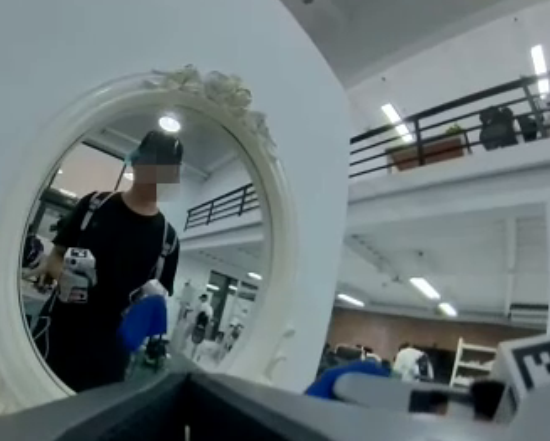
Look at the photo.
Question: What's the straight distance from the point at (179, 93) over to the point at (303, 204)?
Options: 54 cm | 37 cm | 25 cm
Answer: 37 cm

Question: How much distance separates the camera from the point at (14, 362)?
Options: 38 cm | 11 cm | 25 cm | 17 cm
Answer: 17 cm

Question: What's the z-distance of the point at (303, 204) from the camera?
Options: 63 cm | 45 cm
Answer: 63 cm

Question: camera distance: the point at (132, 74) less than the point at (179, 93)?
Options: No | Yes
Answer: Yes

Question: Could you estimate how far the point at (285, 357) is from the camera?
Options: 50 cm | 18 cm | 11 cm | 30 cm
Answer: 50 cm

